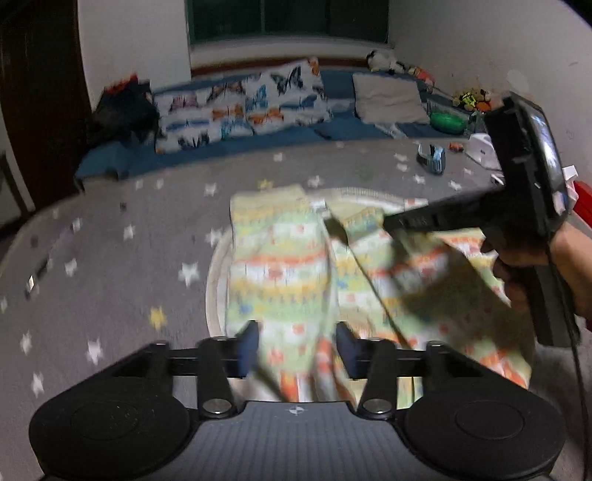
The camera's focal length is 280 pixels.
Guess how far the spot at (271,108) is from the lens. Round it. Around 159 cm
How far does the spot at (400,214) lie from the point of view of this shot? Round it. Around 20 cm
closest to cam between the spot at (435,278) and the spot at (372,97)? The spot at (435,278)
